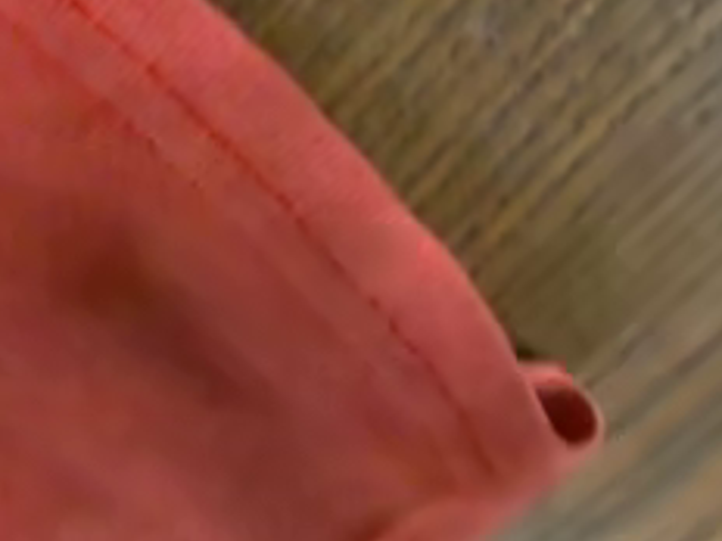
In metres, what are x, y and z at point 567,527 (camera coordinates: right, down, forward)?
(0.025, 0.031, 0.119)

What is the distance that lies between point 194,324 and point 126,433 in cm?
1.8

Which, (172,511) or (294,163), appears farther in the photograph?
(172,511)

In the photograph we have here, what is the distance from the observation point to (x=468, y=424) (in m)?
0.108

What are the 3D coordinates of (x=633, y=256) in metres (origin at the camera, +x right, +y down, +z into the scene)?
(0.028, -0.001, 0.103)

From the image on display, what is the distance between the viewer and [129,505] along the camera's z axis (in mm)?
123

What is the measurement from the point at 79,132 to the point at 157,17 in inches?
0.61

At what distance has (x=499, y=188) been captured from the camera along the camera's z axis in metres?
0.102

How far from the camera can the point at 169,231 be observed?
0.344 ft

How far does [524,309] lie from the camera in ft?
0.352

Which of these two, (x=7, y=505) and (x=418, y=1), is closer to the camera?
(x=418, y=1)

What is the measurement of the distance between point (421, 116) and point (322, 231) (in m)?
0.015

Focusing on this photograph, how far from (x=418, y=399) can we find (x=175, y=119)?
0.038m

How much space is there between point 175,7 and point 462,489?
5.9cm

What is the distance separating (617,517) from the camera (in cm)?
11.8

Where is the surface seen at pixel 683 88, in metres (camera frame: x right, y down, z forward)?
(0.031, -0.017, 0.095)

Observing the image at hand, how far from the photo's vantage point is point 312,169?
9.8 centimetres

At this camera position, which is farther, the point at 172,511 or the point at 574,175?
the point at 172,511

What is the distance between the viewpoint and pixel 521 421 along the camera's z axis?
4.16 inches

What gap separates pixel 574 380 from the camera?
109 mm
